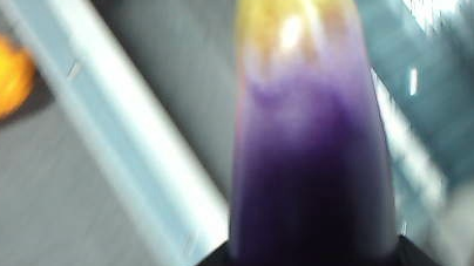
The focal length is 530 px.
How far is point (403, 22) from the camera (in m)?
0.413
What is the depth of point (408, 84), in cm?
39.9
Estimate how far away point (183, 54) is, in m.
0.379
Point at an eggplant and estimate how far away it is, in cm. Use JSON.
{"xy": [313, 237], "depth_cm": 8.7}
